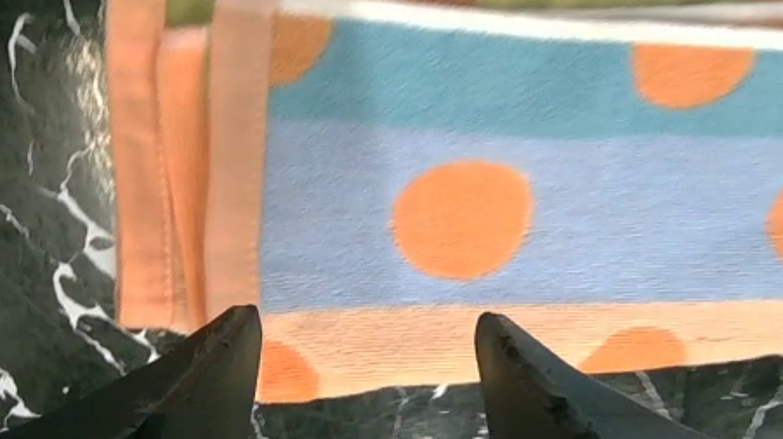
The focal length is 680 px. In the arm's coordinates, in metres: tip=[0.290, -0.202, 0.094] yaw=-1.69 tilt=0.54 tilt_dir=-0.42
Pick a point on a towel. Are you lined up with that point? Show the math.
Towel: pixel (648, 190)
Where the gripper would land: (335, 237)
Offset right in the picture ≈ 0.105 m
Offset up in the picture ≈ 0.010 m
Picture right, in the arm's axes = (cos(yaw), sin(yaw)) = (cos(-1.69), sin(-1.69)) = (-0.119, -0.993)
Picture up, in the arm's axes = (-sin(yaw), cos(yaw)) = (0.993, -0.119)
Move = offset right * picture right + offset up * picture up = 0.105 * (-0.119, -0.993) + 0.010 * (0.993, -0.119) = (-0.003, -0.105) m
Goal = tip + move = (0.290, -0.202) + (-0.003, -0.105) = (0.287, -0.307) m
Length of the move = sqrt((-0.003)^2 + (-0.105)^2) = 0.105 m
Lined up (within 0.02 m)? 0.105 >= 0.02, so no
